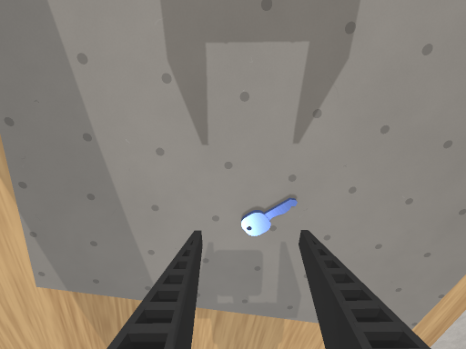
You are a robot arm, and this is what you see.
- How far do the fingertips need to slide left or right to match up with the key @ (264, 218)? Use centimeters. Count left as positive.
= -1.4
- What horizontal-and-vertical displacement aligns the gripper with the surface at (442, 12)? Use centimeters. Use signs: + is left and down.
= [-10.0, -10.9]
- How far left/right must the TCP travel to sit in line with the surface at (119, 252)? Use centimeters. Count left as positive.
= +10.5
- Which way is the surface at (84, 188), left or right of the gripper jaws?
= left
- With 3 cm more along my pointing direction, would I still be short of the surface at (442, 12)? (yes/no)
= Yes
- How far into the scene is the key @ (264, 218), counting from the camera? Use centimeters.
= 17.6
